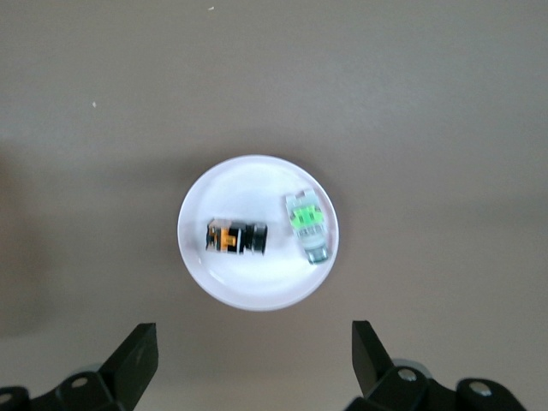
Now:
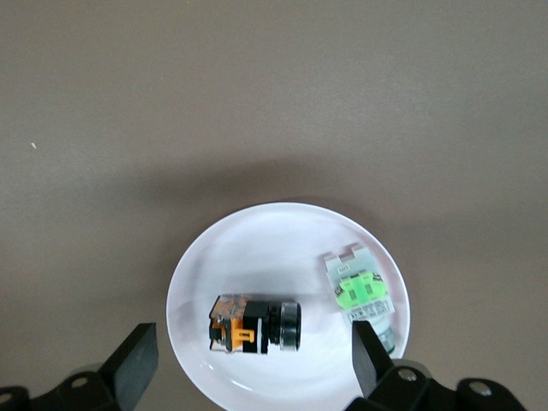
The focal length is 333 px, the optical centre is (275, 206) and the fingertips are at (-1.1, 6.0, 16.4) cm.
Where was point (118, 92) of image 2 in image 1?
[156, 73]
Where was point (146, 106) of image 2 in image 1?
[174, 85]
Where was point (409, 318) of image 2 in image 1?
[338, 241]
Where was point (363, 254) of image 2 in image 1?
[310, 194]
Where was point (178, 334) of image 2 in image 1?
[184, 242]
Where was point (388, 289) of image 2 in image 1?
[325, 219]
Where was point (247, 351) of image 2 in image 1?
[230, 251]
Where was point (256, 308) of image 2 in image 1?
[238, 224]
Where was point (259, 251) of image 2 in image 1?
[243, 189]
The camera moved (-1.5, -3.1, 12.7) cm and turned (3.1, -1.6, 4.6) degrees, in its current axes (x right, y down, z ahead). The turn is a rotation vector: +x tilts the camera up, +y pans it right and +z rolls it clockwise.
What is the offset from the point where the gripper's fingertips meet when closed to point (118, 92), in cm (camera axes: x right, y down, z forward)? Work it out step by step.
Match in image 1: (156, 73)
Lens distortion: small
Without the rotation = (156, 73) rotated by (-3.1, 1.6, -4.6) degrees = (159, 104)
Shift in x = 159 - 118 = 41 px
Pixels from centre = 159 - 275 = -116 px
Depth = (focal length * move right - pixels from centre * move ahead) / shift = (333 * (-1.5) - (-116) * 12.7) / 41 = (-499.5 - (-1473.2)) / 41 = 973.7 / 41 = 23.7 cm
Right of the camera: about -11.3 cm
Down from the camera: about -8.3 cm
From the fingertips = (right, down, depth) - fingertips = (-11.3, -8.3, 23.7) - (-1.1, 6.0, 16.4) = (-10.2, -14.3, 7.3) cm
If I closed now, would that point be between the fingertips? no
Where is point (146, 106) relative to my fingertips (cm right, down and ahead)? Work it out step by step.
Match in image 1: (174, 85)
Lens distortion: small
Without the rotation = (174, 85) rotated by (-3.1, 1.6, -4.6) degrees = (177, 114)
Shift in x = 177 - 146 = 31 px
Pixels from centre = 177 - 275 = -98 px
Depth = (focal length * move right - pixels from centre * move ahead) / shift = (333 * (-1.5) - (-98) * 12.7) / 31 = (-499.5 - (-1244.6)) / 31 = 745.1 / 31 = 24.0 cm
Right of the camera = (x - centre x) * depth / focal length = (146 - 275) * 24.0 / 333 = -9.3 cm
Down from the camera = (y - centre y) * depth / focal length = (106 - 206) * 24.0 / 333 = -7.2 cm
From the fingertips = (right, down, depth) - fingertips = (-9.3, -7.2, 24.0) - (-1.1, 6.0, 16.4) = (-8.2, -13.2, 7.6) cm
If I closed now, would that point be between the fingertips? no
